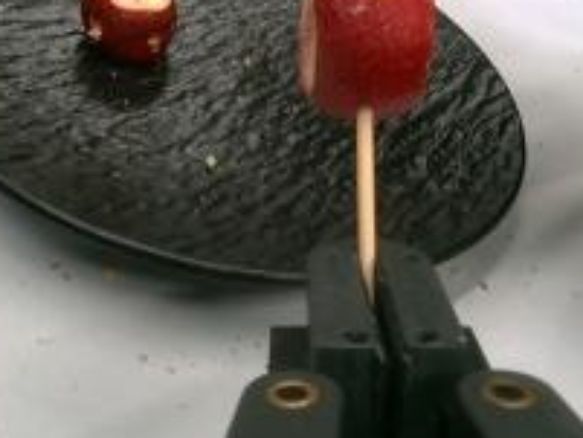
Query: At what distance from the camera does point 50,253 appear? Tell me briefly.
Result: It's about 0.17 meters away.
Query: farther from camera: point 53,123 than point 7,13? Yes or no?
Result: No.
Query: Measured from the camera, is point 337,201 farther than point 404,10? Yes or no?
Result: Yes.
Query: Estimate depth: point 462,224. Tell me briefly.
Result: About 0.19 meters from the camera.
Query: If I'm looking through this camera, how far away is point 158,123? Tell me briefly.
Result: Depth: 0.20 meters.
